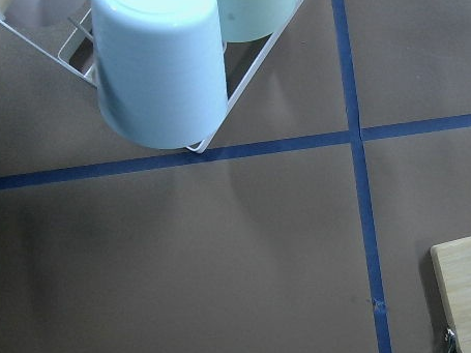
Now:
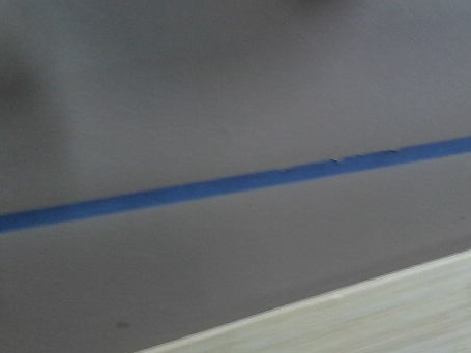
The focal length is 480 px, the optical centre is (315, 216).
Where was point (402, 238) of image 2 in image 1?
out of view
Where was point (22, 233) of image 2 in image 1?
out of view
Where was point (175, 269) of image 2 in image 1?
out of view
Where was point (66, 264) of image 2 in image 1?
out of view
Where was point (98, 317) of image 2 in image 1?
out of view
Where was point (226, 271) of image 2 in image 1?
out of view
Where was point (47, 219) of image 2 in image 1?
out of view
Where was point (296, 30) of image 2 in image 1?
out of view
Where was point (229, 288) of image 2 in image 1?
out of view
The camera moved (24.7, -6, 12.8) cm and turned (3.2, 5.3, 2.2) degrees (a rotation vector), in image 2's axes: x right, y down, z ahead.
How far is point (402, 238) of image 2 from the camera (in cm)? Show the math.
Same point in image 1: out of view, so can't triangulate
Estimated depth ≈ 28.1 cm
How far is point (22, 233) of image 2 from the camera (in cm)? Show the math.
Same point in image 1: out of view, so can't triangulate
Estimated depth ≈ 26.3 cm
